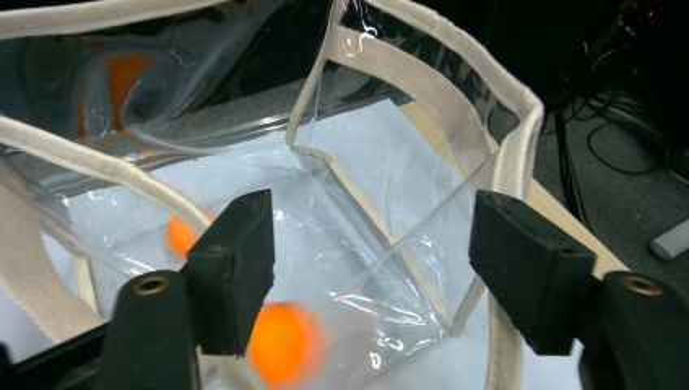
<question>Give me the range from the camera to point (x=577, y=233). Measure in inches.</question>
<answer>About 14.5 inches from the camera.</answer>
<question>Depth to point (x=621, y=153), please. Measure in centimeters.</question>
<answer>Approximately 134.6 centimeters.</answer>
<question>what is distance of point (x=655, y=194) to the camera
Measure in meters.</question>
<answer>Around 1.237 meters.</answer>
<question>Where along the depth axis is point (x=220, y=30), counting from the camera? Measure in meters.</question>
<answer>0.212 meters or so.</answer>
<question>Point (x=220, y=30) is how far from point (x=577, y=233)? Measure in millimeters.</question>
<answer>My estimate is 384 millimeters.</answer>
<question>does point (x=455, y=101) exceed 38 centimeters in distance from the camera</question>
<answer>no</answer>
